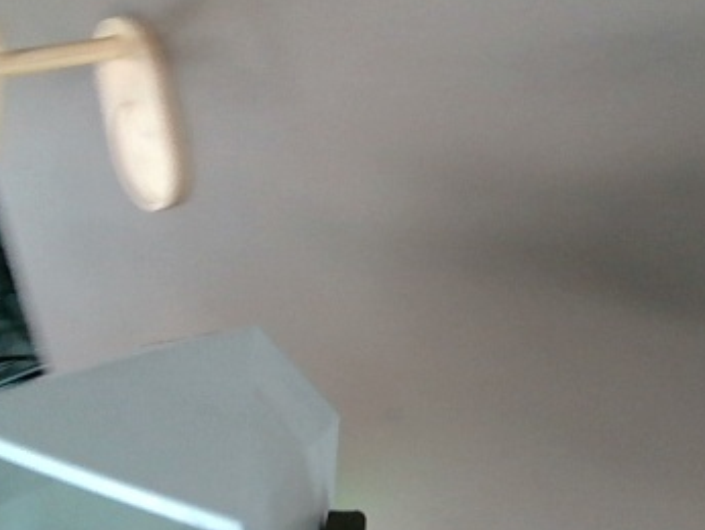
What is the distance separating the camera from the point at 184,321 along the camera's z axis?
1.027 m

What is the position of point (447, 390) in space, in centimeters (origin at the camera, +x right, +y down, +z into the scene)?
(7.8, 10.3, 64.9)

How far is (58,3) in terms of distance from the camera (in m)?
1.032

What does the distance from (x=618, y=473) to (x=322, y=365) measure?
33.8cm

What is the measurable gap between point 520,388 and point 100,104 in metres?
0.706

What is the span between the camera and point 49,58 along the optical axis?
846 mm

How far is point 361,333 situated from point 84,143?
23.67 inches

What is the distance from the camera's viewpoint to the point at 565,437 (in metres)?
0.558

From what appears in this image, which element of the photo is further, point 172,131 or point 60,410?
point 172,131

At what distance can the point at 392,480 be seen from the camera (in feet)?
2.475

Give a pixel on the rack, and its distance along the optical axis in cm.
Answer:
[143, 119], 91.9 cm

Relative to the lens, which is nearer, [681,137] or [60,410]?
[60,410]

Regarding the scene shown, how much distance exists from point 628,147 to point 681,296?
91 millimetres

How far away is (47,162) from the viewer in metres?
1.261

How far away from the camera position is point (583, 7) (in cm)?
44.3

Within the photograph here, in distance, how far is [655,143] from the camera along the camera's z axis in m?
0.434

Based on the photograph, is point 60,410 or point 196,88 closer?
point 60,410

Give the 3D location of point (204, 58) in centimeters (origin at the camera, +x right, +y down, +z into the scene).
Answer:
(-14.7, -20.7, 79.1)
